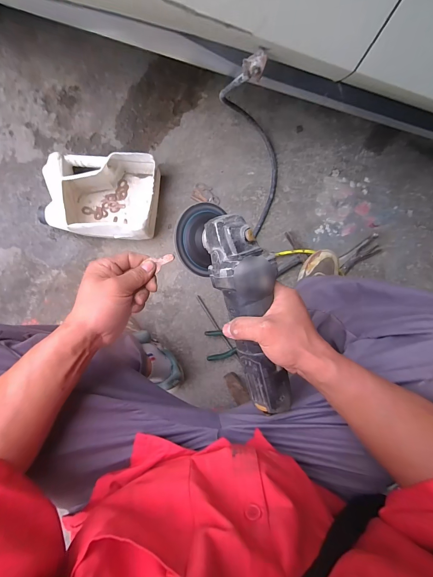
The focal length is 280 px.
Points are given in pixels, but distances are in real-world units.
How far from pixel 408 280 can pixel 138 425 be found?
80.0 centimetres

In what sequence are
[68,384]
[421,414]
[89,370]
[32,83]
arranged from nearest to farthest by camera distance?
[421,414] → [68,384] → [89,370] → [32,83]

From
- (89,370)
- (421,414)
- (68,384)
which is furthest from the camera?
(89,370)

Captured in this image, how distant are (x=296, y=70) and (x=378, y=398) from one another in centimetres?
58.5

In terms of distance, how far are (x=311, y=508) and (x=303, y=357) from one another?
0.521ft

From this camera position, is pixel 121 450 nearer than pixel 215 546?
No

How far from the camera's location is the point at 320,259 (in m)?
0.725

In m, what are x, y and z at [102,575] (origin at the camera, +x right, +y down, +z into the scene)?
(-0.076, 0.193, 0.179)

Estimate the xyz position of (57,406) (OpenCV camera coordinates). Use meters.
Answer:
(-0.179, 0.133, 0.305)

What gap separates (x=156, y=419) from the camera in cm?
39.1

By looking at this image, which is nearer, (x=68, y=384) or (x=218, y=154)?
(x=68, y=384)

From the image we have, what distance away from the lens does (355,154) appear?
819 mm

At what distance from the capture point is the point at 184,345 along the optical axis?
76.2 cm

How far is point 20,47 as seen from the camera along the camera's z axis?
76.8cm

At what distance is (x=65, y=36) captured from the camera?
77.6 cm

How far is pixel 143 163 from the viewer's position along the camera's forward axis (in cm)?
75.5

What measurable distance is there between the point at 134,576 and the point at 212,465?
0.412 feet

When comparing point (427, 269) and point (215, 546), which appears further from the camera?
point (427, 269)

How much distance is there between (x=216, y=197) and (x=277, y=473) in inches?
26.68

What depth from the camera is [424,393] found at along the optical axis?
0.307m

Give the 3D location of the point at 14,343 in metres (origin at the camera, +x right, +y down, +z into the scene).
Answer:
(-0.263, 0.072, 0.358)

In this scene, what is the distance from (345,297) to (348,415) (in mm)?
291

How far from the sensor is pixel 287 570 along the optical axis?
0.686 ft
